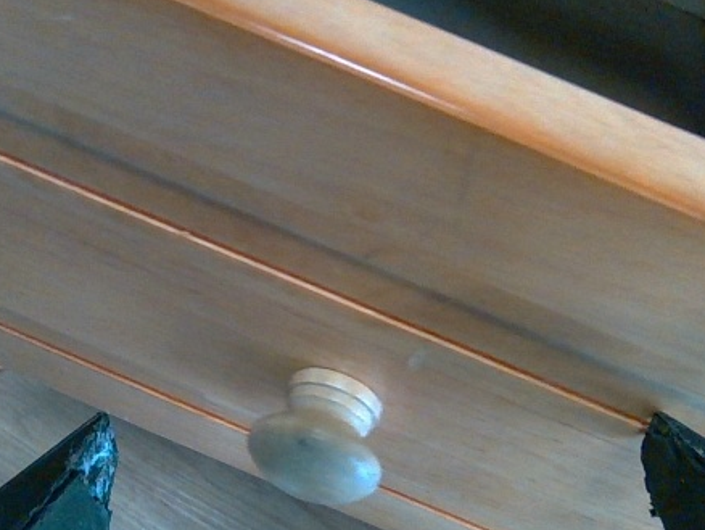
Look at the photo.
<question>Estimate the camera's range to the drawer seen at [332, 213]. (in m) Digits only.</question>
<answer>0.075</answer>
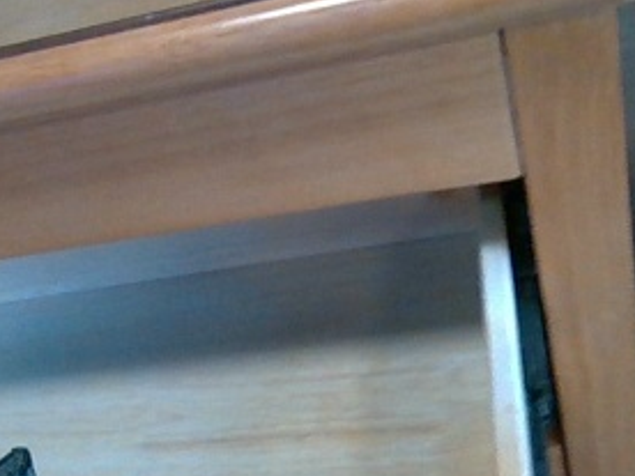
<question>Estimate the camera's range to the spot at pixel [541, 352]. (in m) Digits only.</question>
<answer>0.380</answer>
